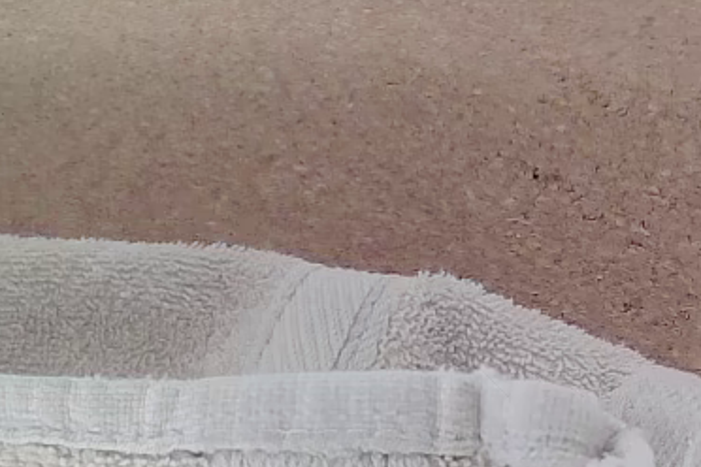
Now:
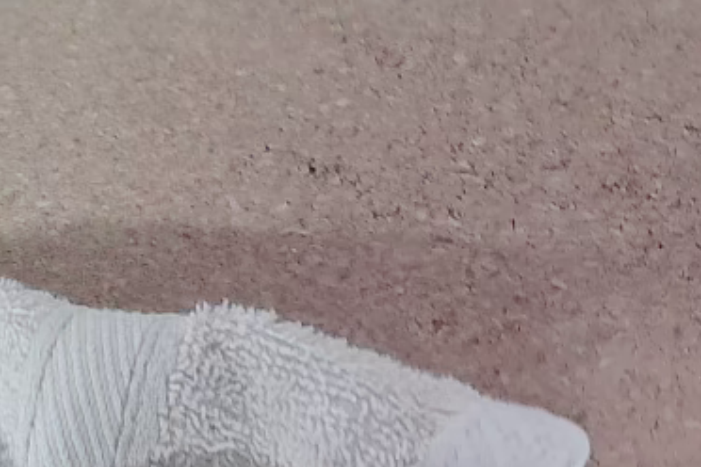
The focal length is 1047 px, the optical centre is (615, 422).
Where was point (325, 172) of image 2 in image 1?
[545, 179]
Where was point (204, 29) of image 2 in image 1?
[443, 50]
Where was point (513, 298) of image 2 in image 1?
[686, 294]
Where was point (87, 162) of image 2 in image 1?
[336, 140]
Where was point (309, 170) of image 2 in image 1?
[533, 176]
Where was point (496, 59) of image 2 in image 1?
[680, 112]
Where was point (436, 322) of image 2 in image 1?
[626, 305]
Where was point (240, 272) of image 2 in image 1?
[472, 245]
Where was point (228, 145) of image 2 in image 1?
[463, 147]
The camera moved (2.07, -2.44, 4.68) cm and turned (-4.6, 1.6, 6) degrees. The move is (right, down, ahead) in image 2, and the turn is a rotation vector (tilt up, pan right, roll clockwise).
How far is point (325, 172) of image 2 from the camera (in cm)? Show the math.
In image 1: (545, 179)
Lens distortion: too large to triangulate
Depth by eye ≈ 16.2 cm
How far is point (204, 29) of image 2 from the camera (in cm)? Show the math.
In image 1: (443, 50)
Lens distortion: too large to triangulate
Depth by eye ≈ 16.3 cm
